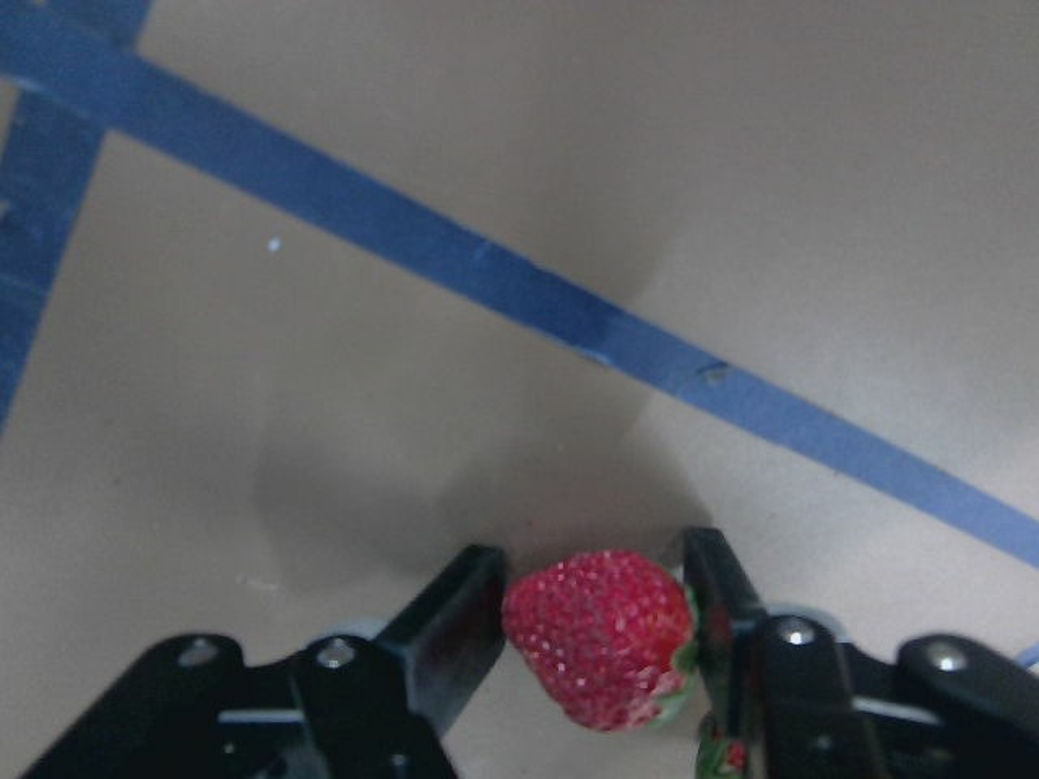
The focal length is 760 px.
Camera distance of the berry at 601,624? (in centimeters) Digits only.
12.9
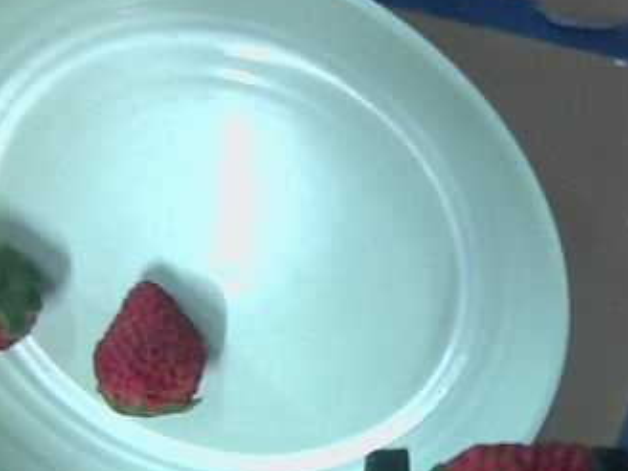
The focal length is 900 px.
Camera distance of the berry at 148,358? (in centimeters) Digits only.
24.9
